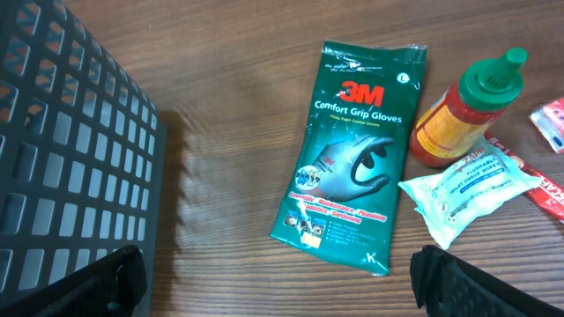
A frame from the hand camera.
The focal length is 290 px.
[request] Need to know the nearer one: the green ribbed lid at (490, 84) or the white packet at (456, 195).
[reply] Going with the green ribbed lid.
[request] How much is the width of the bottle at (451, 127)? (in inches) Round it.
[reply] 2 in
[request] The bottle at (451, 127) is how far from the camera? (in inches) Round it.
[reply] That's 10 in.
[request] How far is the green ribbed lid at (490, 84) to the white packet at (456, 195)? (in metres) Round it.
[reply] My estimate is 0.14 m.
